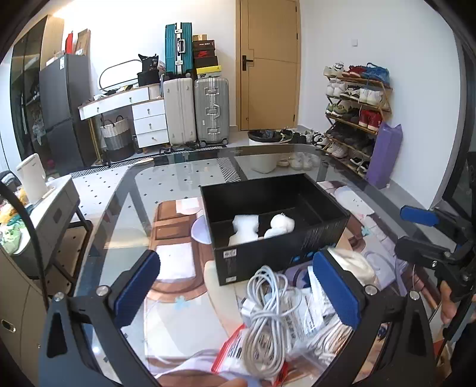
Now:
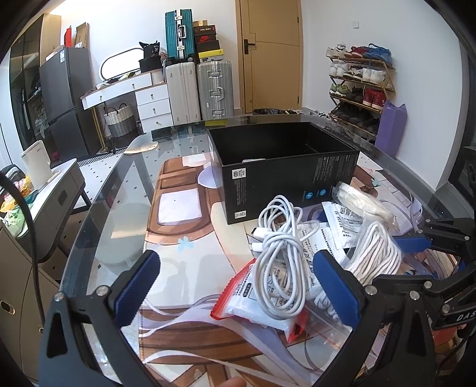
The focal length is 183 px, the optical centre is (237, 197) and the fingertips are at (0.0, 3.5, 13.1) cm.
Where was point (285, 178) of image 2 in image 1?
[274, 249]
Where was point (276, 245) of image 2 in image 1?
[262, 322]
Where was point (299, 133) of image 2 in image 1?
[292, 185]
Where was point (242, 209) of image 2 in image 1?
[232, 275]
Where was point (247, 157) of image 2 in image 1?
[240, 213]
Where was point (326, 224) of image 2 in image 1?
[309, 290]
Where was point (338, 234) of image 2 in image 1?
[319, 302]
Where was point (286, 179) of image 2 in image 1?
[275, 249]
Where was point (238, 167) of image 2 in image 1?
[229, 249]
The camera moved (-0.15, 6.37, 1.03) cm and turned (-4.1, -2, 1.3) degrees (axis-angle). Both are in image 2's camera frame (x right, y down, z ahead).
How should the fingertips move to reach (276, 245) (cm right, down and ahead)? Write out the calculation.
Same point in image 1: (262, 322)
Lens distortion: too large to triangulate
Depth ≈ 13.0 cm
Right of the camera ≈ 3.0 cm
Down from the camera ≈ 3.6 cm
Offset = (right, down, depth) − fingertips = (3.0, 3.6, 13.0) − (0.0, 3.5, 13.1) = (3.0, 0.1, -0.1) cm
Is that point where the fingertips would close? maybe
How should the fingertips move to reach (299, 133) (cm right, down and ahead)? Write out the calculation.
Same point in image 1: (292, 185)
Lens distortion: too large to triangulate
Depth ≈ 28.3 cm
Right of the camera ≈ 10.6 cm
Down from the camera ≈ -10.8 cm
Offset = (right, down, depth) − fingertips = (10.6, -10.8, 28.3) − (0.0, 3.5, 13.1) = (10.6, -14.3, 15.2) cm
Is that point where the fingertips would close? no
